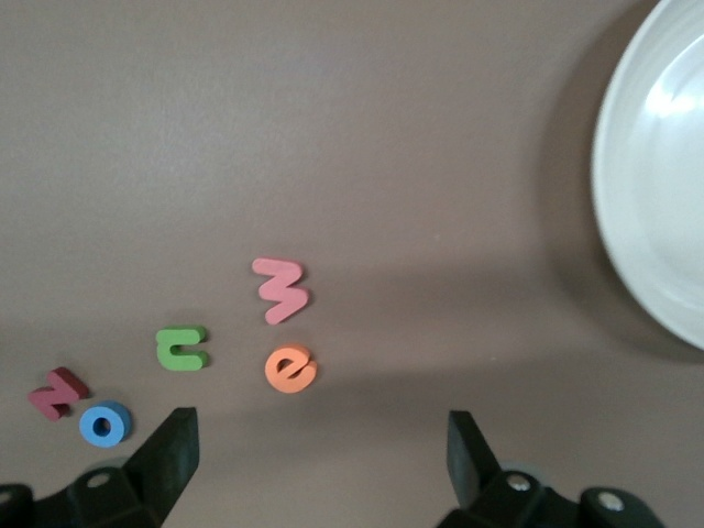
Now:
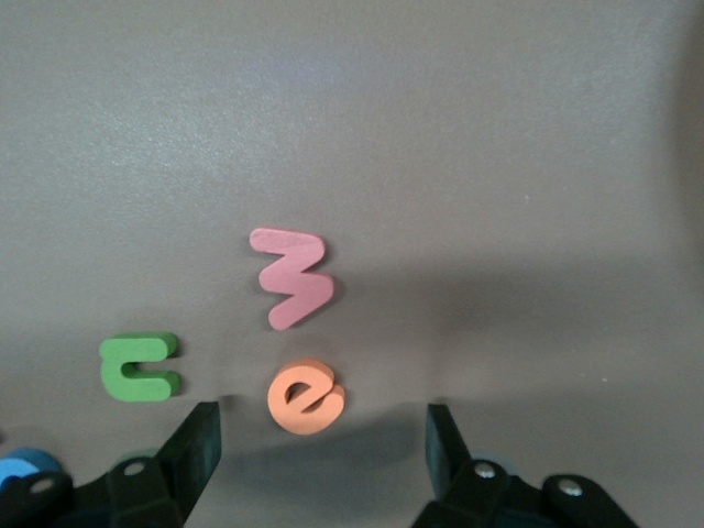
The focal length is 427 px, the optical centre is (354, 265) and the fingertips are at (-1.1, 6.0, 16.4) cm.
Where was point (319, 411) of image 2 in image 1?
[299, 378]
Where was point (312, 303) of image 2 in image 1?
[294, 307]
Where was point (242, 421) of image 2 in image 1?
[249, 383]
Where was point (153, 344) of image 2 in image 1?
[190, 333]
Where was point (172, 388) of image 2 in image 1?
[202, 362]
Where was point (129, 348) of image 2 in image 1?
[174, 335]
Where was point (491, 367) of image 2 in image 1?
[414, 349]
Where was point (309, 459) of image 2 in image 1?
[293, 409]
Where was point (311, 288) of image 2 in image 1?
[293, 297]
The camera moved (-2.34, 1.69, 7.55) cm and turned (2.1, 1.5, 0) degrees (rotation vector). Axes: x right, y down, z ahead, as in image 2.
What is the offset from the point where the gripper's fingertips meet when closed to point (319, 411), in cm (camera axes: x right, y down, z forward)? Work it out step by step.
In image 1: (299, 378)
Lens distortion: small
With the camera's turn undone = (299, 378) rotated by (-2.1, -1.5, 0) degrees = (287, 395)
Disparity in x = 287 - 319 = -32 px
Pixels from centre = 287 - 354 = -67 px
Depth = (focal length · move right - pixels from centre · move ahead) / disparity = (427 · (-2.34) - (-67) · 7.55) / (-32) = (-999.18 - (-505.85)) / (-32) = -493.33 / (-32) = 15.4 cm
Right of the camera = (x - centre x) · depth / focal length = (319 - 354) · 15.4 / 427 = -1.3 cm
Down from the camera = (y - centre y) · depth / focal length = (411 - 265) · 15.4 / 427 = 5.3 cm
From the fingertips = (right, down, depth) - fingertips = (-1.3, 5.3, 15.4) - (-1.1, 6.0, 16.4) = (-0.2, -0.7, -1.0) cm
Between the fingers? yes
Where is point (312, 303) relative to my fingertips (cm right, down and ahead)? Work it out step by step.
In image 1: (294, 307)
Lens distortion: small
With the camera's turn undone = (294, 307) rotated by (-2.1, -1.5, 0) degrees = (282, 323)
Disparity in x = 282 - 312 = -30 px
Pixels from centre = 282 - 354 = -72 px
Depth = (focal length · move right - pixels from centre · move ahead) / disparity = (427 · (-2.34) - (-72) · 7.55) / (-30) = (-999.18 - (-543.6)) / (-30) = -455.58 / (-30) = 15.2 cm
Right of the camera = (x - centre x) · depth / focal length = (312 - 354) · 15.2 / 427 = -1.5 cm
Down from the camera = (y - centre y) · depth / focal length = (303 - 265) · 15.2 / 427 = 1.4 cm
From the fingertips = (right, down, depth) - fingertips = (-1.5, 1.4, 15.2) - (-1.1, 6.0, 16.4) = (-0.4, -4.6, -1.2) cm
Between the fingers? no
